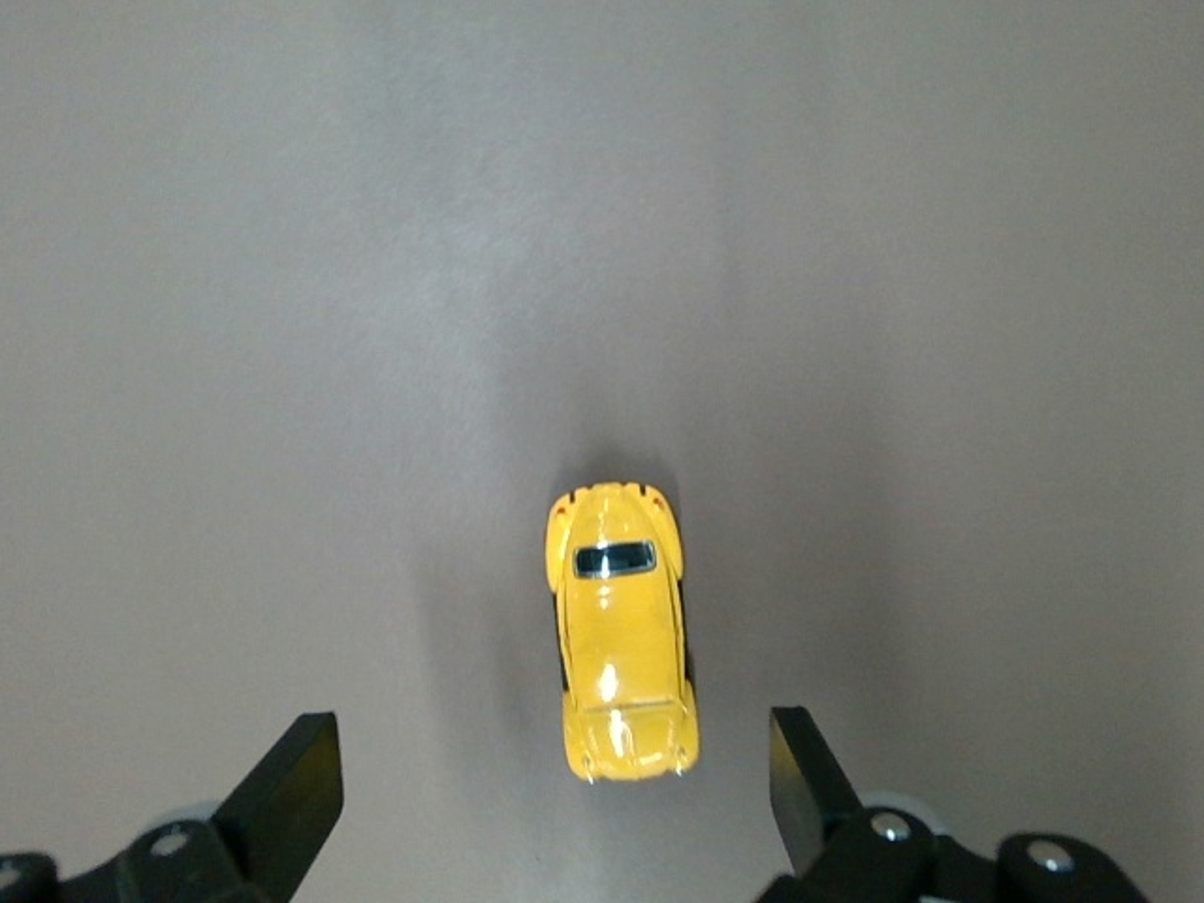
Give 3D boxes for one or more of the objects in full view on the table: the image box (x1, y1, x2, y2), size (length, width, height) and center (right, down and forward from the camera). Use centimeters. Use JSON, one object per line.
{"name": "yellow toy car", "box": [546, 483, 700, 783], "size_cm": [10.0, 4.5, 3.6], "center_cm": [0.7, 6.2, 25.5]}

